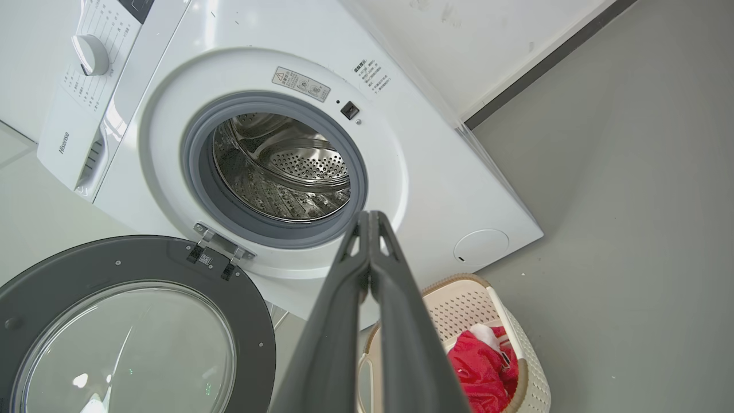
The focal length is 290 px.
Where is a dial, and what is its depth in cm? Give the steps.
Location: (92, 54)
Edges: (79, 58), (105, 48)
Size in pixels = sqrt((105 - 79)^2 + (58 - 48)^2) = 28 px
Physical size: about 3.8 cm
Depth = focal length * physical size / size in pixels = 290 * 3.8 / 28 = 39.4 cm
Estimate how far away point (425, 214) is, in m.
0.544
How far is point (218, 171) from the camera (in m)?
0.600
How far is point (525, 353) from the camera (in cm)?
39.1
